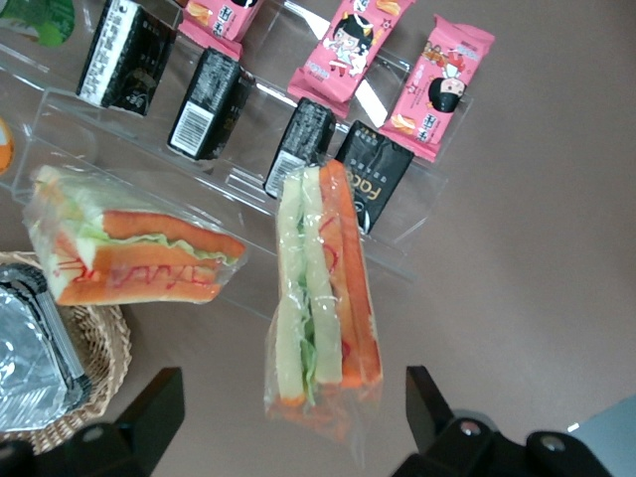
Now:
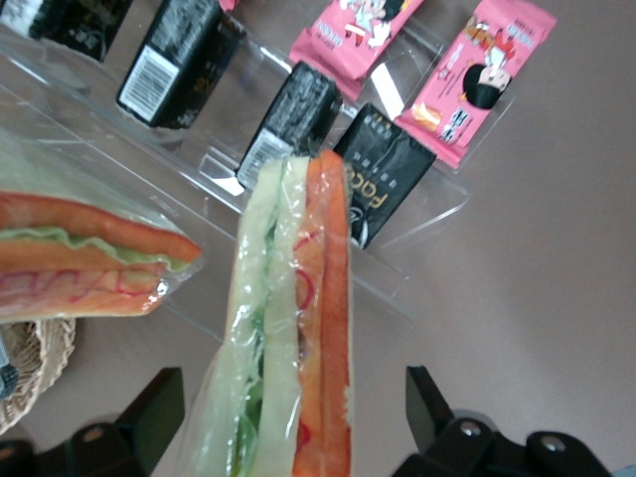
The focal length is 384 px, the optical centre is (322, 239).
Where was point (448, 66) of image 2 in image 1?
[415, 82]
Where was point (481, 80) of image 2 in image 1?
[442, 90]
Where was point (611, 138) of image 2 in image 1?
[559, 121]
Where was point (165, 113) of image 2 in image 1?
[205, 148]
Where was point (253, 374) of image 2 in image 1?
[306, 314]
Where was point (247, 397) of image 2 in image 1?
[304, 329]
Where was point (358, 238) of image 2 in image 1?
[362, 225]
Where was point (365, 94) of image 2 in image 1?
[352, 113]
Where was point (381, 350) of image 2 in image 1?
[394, 325]
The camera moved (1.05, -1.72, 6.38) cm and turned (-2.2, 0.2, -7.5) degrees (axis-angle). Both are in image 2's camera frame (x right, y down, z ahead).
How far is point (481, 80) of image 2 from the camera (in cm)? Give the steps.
Same point in image 1: (442, 90)
Lens distortion: small
Corrected for the turn = (442, 90) rotated by (2.2, -0.2, 7.5) degrees = (462, 90)
Parallax in x = 462 - 481 = -19 px
Pixels from centre = 462 - 322 = 140 px
Depth = (focal length · move right - pixels from centre · move ahead) / parallax = (384 · 1.05 - 140 · 6.38) / (-19) = (403.2 - 893.2) / (-19) = -490 / (-19) = 25.8 cm
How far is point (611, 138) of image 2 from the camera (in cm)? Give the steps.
Same point in image 1: (559, 121)
Lens distortion: small
Corrected for the turn = (559, 121) rotated by (2.2, -0.2, 7.5) degrees = (574, 137)
Parallax in x = 574 - 611 = -37 px
Pixels from centre = 574 - 322 = 252 px
Depth = (focal length · move right - pixels from centre · move ahead) / parallax = (384 · 1.05 - 252 · 6.38) / (-37) = (403.2 - 1607.76) / (-37) = -1204.56 / (-37) = 32.6 cm
